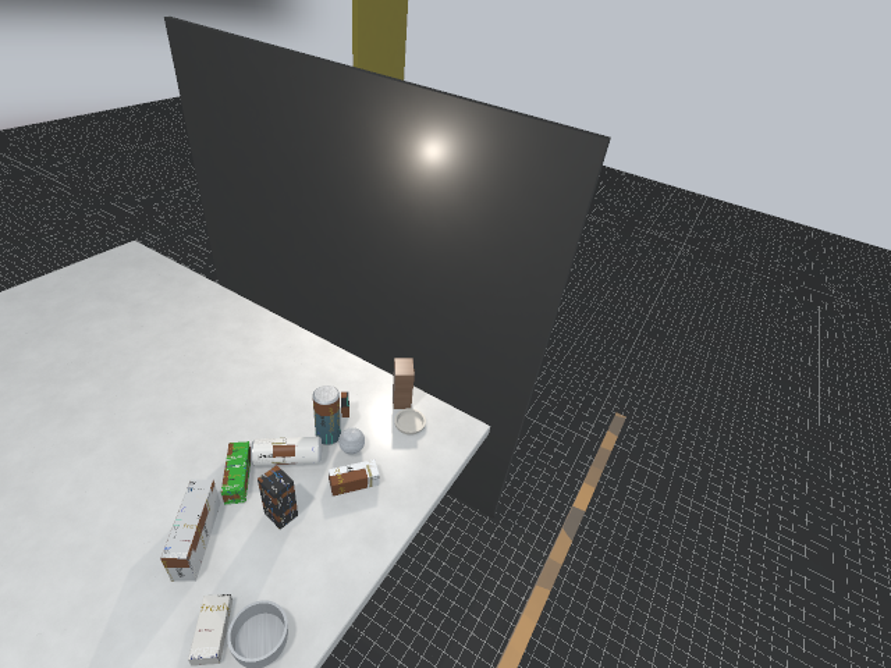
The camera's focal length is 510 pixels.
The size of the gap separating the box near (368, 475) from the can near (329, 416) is 3 inches.
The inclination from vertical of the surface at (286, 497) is 0°.
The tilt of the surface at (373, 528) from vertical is 90°.
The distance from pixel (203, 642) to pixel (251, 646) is 3 inches.
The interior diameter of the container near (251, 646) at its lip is 3 inches.
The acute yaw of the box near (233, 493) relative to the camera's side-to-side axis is 79°.
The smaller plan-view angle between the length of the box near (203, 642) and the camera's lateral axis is 84°.
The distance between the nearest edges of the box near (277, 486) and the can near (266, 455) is 3 inches.
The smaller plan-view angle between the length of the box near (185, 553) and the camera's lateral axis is 86°.
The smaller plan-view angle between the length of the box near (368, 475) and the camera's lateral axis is 20°.
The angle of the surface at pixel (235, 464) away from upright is 90°.
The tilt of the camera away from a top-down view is 51°.
